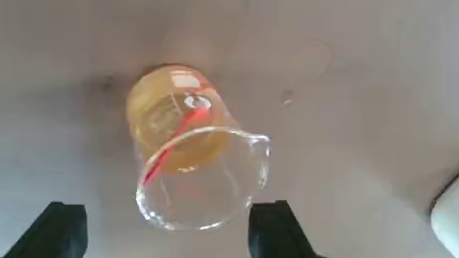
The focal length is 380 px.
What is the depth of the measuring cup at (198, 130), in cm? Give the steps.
Physical size ≈ 11.1 cm
Endpoints: (191, 67), (209, 227)
Size in pixels = √((209 − 191)² + (227 − 67)²) = 161 px
Depth = focal length × physical size / size in pixels = 380 × 11.1 / 161 = 26.2 cm
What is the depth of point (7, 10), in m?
0.24
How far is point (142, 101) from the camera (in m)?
0.26
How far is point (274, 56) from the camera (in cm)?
30.3
